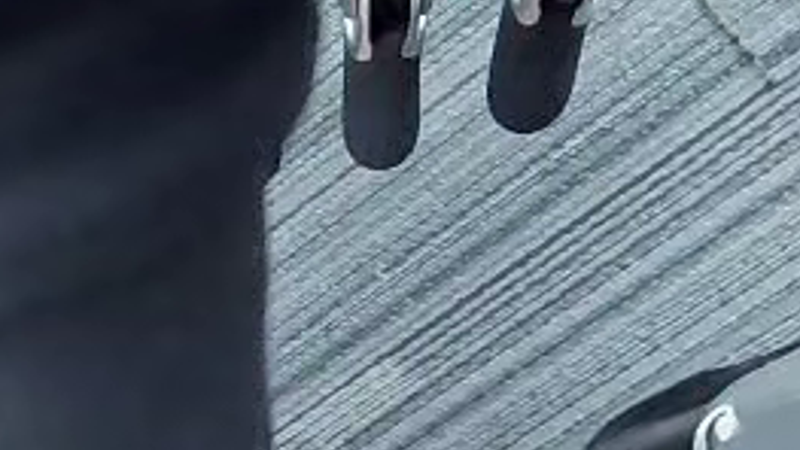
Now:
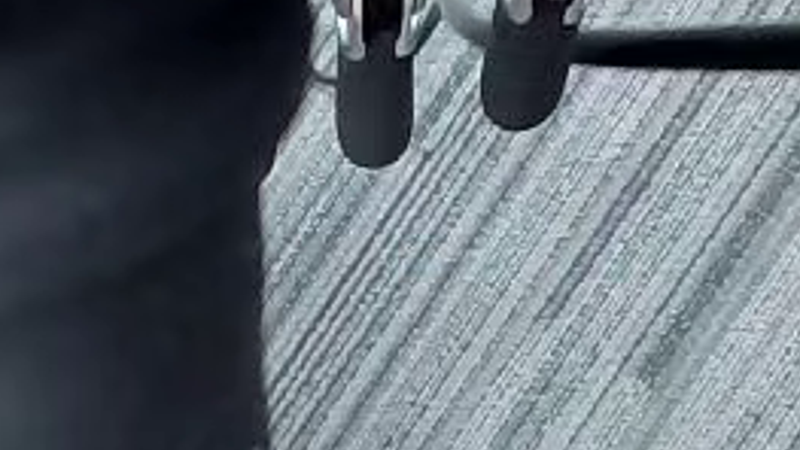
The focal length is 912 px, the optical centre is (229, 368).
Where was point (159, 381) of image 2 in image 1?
on the gripper
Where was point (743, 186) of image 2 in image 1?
out of view
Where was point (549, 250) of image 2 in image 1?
out of view
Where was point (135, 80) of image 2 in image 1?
on the gripper
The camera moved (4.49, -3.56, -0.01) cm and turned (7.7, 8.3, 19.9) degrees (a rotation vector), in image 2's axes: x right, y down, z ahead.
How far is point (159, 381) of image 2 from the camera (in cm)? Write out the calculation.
Match in image 1: it moves with the camera, so can't triangulate
Depth by eye ≈ 6.2 cm
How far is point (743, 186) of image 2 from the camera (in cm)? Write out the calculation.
Match in image 1: out of view, so can't triangulate
Depth by eye ≈ 56.6 cm
